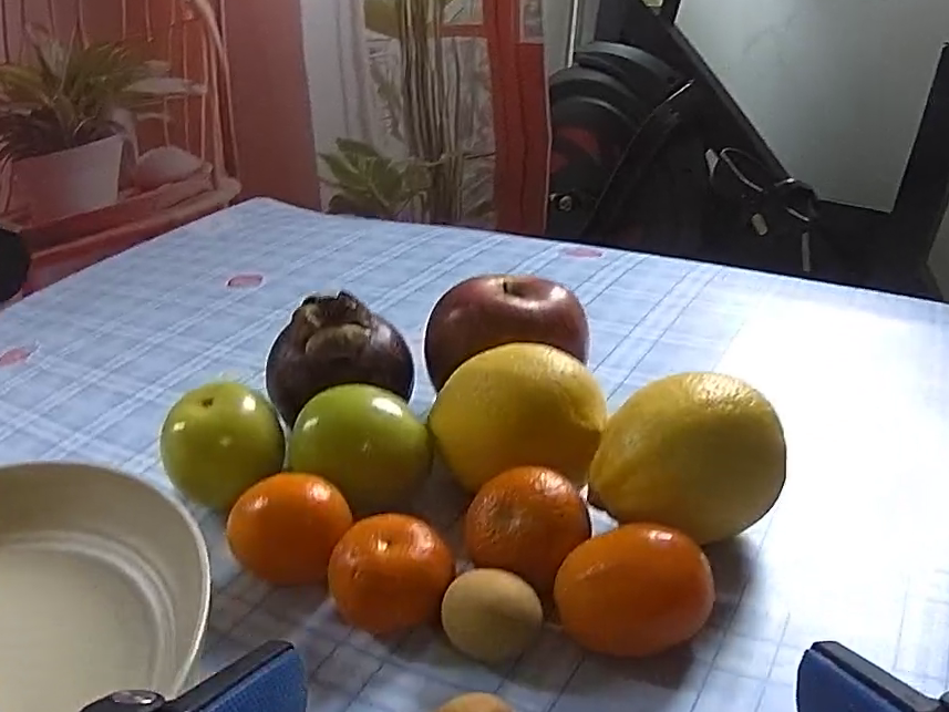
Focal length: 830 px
Prompt: If rows were numbered upward starting from the bottom edge, which of the small brown fruit at (491, 616) or the dark mangosteen would be in a higher-numbered row?
Response: the dark mangosteen

Prompt: As a shutter curtain closes across the frame starting from the right, which is hidden last, the small brown fruit at (491, 616) or the dark mangosteen?
Response: the dark mangosteen

Prompt: Would a coin placed midway between the red apple and the dark mangosteen be on the left of the dark mangosteen in the photo?
Response: no

Prompt: Reading the image line by line, starting at the top like a page of text, which of the dark mangosteen or the small brown fruit at (491, 616) comes earlier?
Response: the dark mangosteen

